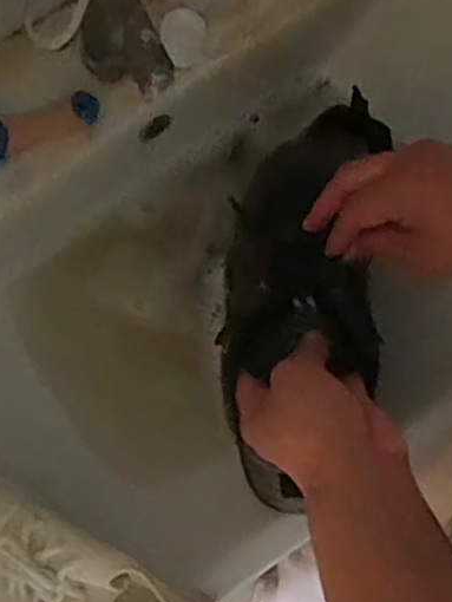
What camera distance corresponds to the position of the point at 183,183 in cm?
69.7

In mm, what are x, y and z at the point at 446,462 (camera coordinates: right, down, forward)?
(180, 132, 615)

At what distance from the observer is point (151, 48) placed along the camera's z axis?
1.654 feet

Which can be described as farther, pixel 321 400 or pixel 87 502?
pixel 87 502

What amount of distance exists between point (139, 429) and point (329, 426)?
29.5 centimetres

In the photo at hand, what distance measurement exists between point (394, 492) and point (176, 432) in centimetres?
30.2

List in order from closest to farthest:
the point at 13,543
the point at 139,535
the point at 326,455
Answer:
the point at 326,455
the point at 13,543
the point at 139,535

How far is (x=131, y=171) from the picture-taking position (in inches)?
27.57

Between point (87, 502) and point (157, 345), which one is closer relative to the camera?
point (87, 502)

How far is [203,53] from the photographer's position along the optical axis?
61.7 cm

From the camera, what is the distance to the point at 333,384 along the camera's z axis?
16.47 inches

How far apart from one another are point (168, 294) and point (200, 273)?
0.118ft

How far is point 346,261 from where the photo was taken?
491 millimetres

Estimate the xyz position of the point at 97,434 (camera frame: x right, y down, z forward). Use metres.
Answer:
(-0.114, 0.118, 0.647)

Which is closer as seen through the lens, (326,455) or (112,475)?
(326,455)

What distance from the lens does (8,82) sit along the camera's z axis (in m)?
0.631

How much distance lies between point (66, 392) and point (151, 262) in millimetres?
143

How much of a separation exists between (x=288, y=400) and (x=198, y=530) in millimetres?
234

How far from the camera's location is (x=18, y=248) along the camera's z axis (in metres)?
0.692

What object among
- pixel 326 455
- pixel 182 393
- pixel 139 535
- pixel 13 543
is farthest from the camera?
pixel 182 393

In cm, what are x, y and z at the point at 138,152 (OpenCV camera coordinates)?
(-8.2, -13.8, 70.0)

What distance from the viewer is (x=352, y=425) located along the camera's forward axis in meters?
0.398

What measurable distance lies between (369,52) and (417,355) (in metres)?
0.289
